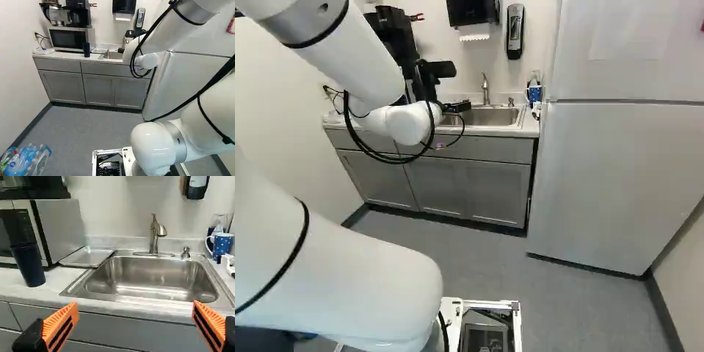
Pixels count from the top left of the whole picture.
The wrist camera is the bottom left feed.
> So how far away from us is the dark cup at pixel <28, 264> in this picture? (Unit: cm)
58.8
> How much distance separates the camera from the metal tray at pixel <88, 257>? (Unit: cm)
92.7
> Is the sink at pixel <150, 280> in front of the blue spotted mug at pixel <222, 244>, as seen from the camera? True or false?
False.
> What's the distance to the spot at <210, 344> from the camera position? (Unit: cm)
12.5
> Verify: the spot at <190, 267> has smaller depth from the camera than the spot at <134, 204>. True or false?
True.
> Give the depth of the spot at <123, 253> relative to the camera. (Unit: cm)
97.6
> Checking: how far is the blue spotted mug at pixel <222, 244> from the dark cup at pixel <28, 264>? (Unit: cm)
89.3
